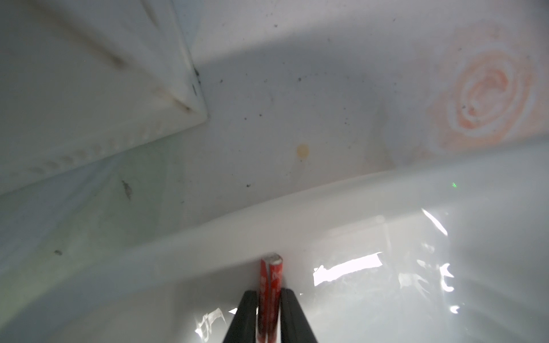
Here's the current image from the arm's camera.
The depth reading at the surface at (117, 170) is 9 cm.
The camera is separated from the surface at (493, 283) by 9 cm.
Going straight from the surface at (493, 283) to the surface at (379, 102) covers 10 cm.
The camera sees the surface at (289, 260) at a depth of 9 cm.
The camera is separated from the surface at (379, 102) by 8 cm.
